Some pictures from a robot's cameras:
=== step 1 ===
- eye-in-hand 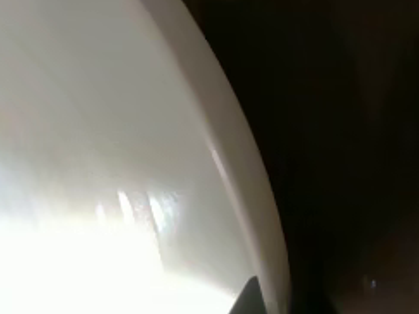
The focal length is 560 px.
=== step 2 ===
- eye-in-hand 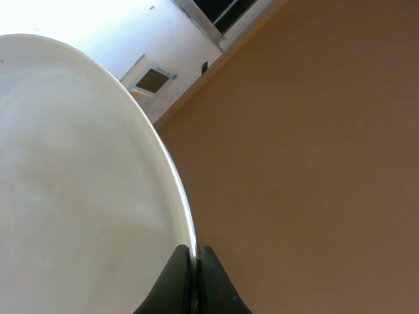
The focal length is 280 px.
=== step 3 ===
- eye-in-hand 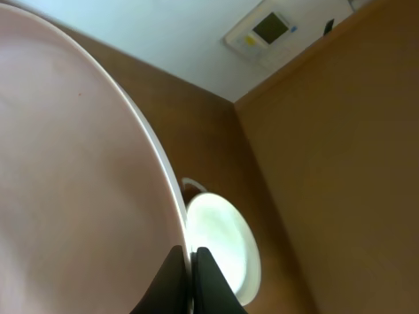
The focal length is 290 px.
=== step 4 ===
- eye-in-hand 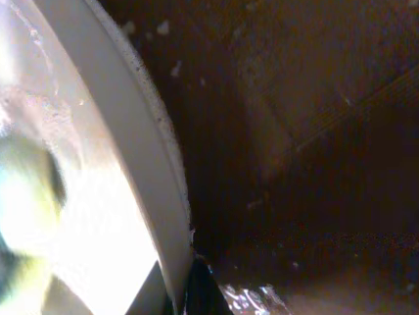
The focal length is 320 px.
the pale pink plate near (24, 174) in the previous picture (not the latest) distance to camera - 0.128m
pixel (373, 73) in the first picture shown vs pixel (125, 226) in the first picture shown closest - Pixel (373, 73) in the first picture shown
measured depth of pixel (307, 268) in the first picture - 0.100m
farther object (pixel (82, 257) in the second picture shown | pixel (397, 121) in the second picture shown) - Pixel (397, 121) in the second picture shown
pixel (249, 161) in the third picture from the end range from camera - 0.742m
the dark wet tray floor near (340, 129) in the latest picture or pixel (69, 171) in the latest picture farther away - Pixel (69, 171) in the latest picture
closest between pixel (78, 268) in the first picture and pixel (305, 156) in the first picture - Pixel (305, 156) in the first picture
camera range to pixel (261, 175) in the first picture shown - 0.094m
